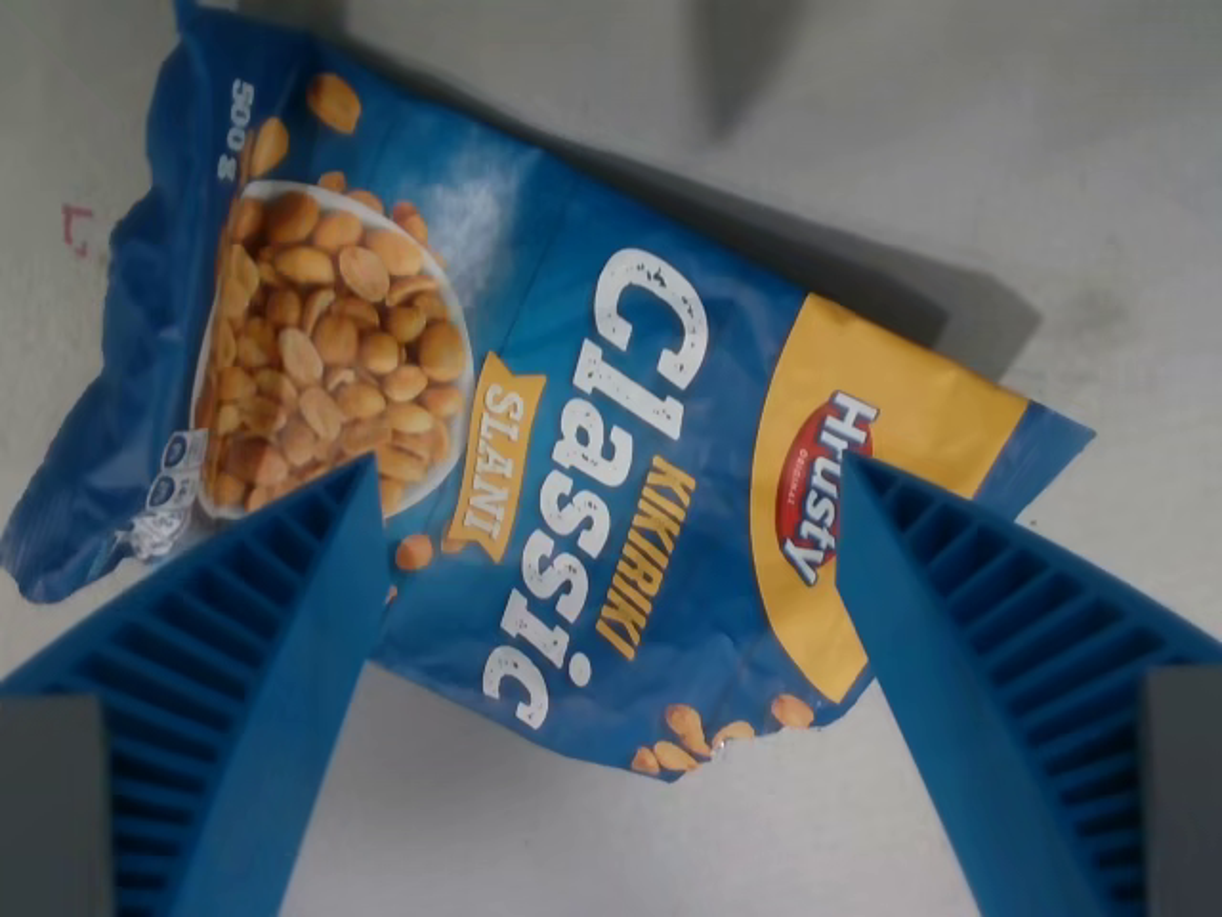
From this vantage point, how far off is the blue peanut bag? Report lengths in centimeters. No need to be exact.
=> 28 centimetres
